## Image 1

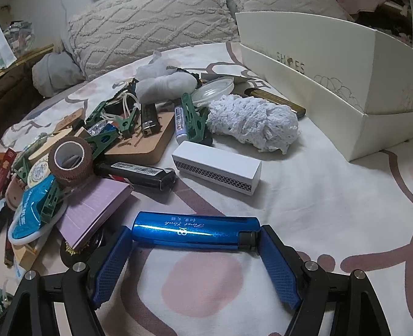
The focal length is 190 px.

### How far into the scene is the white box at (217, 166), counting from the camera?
approximately 12.6 cm

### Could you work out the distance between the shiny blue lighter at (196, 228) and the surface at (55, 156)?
approximately 13.3 cm

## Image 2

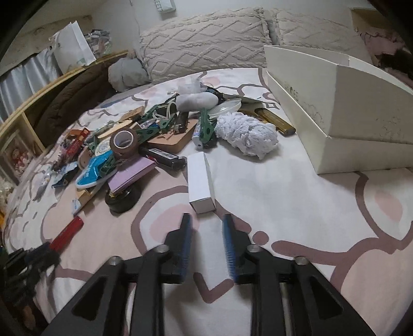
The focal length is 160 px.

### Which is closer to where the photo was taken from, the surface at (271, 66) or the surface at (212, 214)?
the surface at (212, 214)

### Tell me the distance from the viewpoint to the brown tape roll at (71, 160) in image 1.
approximately 13.3 cm

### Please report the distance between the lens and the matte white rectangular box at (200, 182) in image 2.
approximately 14.2 cm

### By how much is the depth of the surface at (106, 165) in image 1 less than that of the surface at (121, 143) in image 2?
4.0 cm

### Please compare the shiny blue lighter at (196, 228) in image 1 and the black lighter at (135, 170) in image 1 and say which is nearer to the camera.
the shiny blue lighter

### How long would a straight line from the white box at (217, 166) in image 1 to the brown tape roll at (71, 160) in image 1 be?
approximately 12.5 cm

